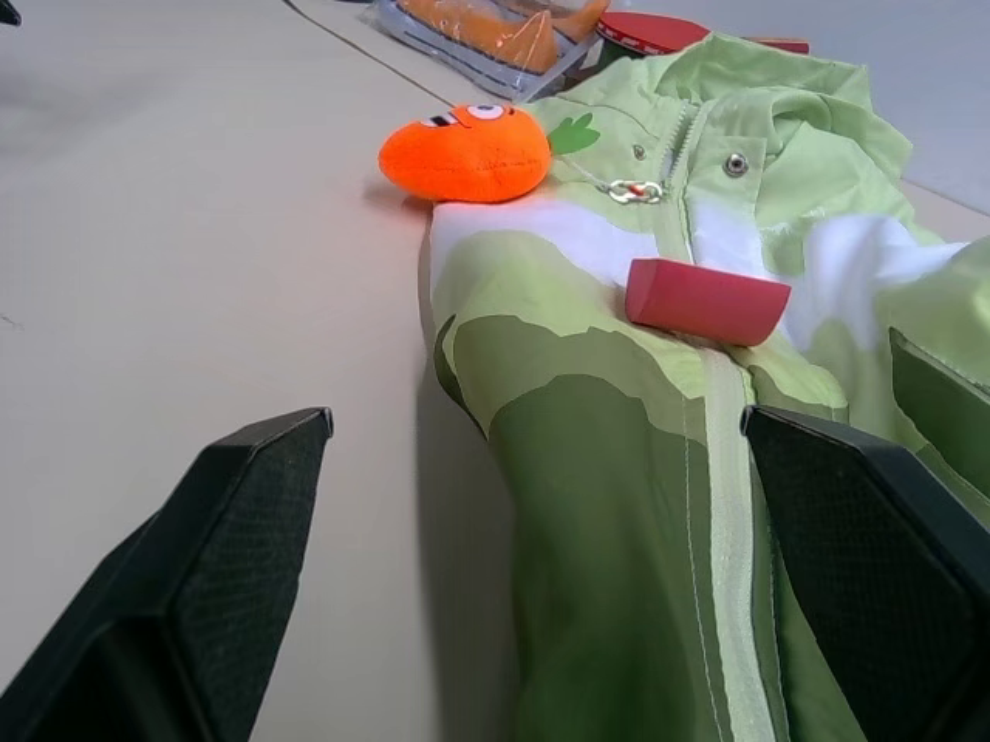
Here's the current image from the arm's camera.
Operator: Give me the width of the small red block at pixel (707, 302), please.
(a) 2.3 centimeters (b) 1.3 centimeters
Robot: (a)
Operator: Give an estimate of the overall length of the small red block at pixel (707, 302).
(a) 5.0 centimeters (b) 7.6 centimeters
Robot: (a)
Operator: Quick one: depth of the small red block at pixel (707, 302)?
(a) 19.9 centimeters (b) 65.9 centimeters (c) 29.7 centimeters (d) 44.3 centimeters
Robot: (a)
